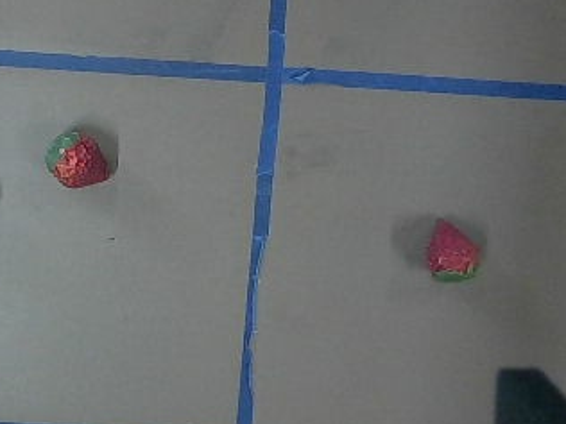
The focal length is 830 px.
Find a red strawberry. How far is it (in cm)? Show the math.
Location: (452, 253)
Edge pixels: (444, 279), (461, 232)
Size in the image = √((461 - 444)² + (279 - 232)²) = 50 px
Physical size ≈ 3.0 cm
Depth = focal length · physical size / size in the image = 830 · 3.0 / 50 = 49.8 cm
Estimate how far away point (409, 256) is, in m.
0.517
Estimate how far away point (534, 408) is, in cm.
13.0
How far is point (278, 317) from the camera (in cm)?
52.0
